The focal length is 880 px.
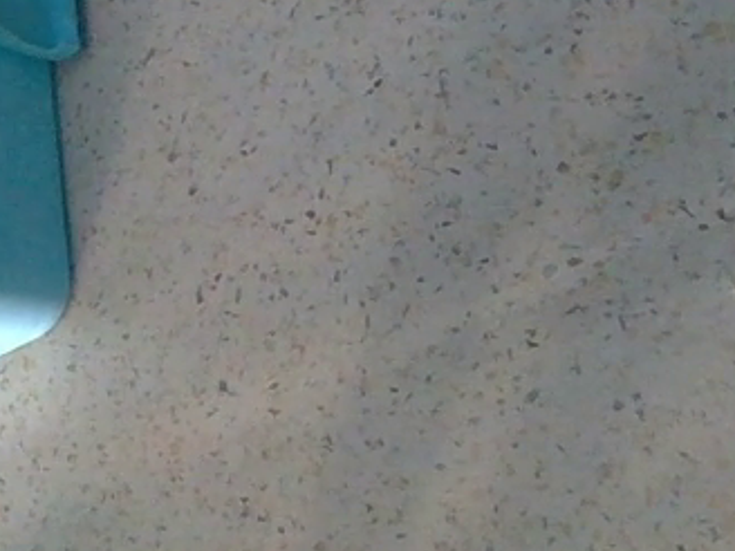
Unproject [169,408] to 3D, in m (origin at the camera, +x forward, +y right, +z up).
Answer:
(0.277, -0.063, -0.042)

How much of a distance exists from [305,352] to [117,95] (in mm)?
134

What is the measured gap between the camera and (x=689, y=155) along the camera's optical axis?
8.10 inches

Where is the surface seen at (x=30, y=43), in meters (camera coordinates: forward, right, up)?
(0.319, -0.125, 0.086)

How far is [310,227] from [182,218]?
5.3 cm

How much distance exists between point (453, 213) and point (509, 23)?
0.05m

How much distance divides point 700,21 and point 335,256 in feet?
0.37

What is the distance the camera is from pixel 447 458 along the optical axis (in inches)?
8.80

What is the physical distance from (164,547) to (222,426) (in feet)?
0.14

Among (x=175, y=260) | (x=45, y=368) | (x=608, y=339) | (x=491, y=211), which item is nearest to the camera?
(x=608, y=339)

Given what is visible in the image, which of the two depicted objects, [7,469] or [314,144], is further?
[7,469]

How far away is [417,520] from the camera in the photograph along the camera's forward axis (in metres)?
0.23

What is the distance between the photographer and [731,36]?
206 mm

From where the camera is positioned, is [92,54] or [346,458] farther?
[92,54]

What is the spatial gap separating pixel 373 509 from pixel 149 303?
108mm

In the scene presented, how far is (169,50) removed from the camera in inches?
12.17

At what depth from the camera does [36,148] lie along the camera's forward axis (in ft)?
1.04

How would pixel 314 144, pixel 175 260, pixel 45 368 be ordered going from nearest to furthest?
pixel 314 144 → pixel 175 260 → pixel 45 368

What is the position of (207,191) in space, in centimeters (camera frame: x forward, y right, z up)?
(28.6, -5.3, 2.8)

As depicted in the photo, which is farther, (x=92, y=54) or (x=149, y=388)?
(x=92, y=54)

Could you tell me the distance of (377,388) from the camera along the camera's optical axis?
0.24 metres

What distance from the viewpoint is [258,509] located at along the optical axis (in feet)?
0.83

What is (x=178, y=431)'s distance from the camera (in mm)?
274
